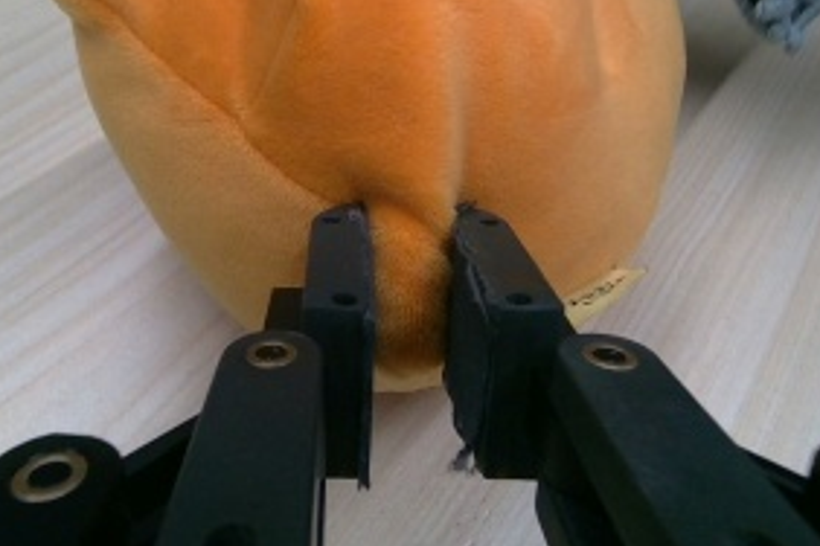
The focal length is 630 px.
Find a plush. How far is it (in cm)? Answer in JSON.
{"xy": [388, 45], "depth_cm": 9.0}
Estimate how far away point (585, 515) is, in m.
0.07
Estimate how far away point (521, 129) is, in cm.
9.9
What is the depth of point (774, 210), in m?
0.21
